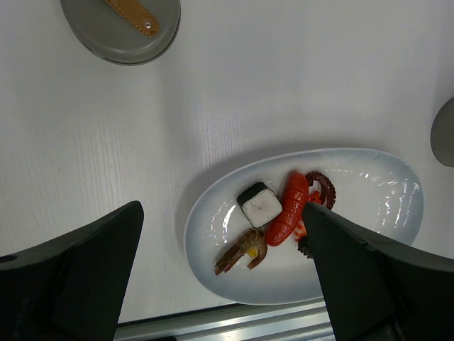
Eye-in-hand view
To make space for a caption beside the round grey lid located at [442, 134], away from the shrimp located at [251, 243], should the image be padded on the left or right edge?
right
If the camera were centred on the shrimp and should pan to centre the round grey lid, which pan direction would be an error, right or left?
left
Which way should the gripper move sideways to back away from the red sausage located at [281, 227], left or right, from the camera's view?
left
If the gripper slid straight sideways into the red sausage, which side of the red sausage, as the camera sees it, would take the hit, left or right?
left
